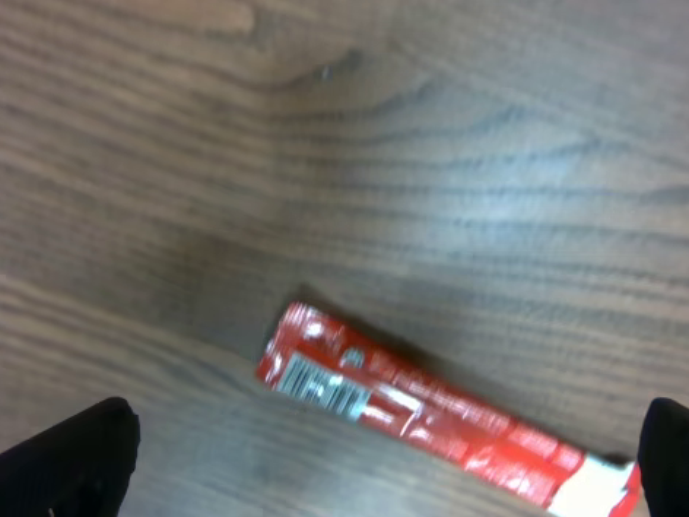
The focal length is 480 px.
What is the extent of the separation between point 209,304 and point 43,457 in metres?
0.112

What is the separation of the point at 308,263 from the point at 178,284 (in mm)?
50

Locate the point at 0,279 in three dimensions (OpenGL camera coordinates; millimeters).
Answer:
(-129, -8, -188)

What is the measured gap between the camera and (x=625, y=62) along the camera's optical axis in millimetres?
165

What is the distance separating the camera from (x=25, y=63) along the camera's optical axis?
0.177 meters

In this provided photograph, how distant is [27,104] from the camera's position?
0.588ft

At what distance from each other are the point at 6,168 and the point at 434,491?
20.5cm

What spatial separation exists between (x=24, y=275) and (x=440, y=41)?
177mm

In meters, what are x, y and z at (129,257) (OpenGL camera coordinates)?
(-0.080, 0.000, -0.184)

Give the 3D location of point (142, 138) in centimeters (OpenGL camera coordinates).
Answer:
(-7.3, 4.4, -17.8)

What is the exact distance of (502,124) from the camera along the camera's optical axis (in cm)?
17.0

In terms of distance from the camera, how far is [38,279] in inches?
7.37

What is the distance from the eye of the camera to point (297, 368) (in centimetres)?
17.7

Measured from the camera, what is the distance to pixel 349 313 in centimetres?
18.2

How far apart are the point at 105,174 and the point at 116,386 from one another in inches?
3.20

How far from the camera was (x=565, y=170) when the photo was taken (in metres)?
0.171

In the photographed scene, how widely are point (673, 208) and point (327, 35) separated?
0.144 meters

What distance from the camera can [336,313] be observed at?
0.599 ft
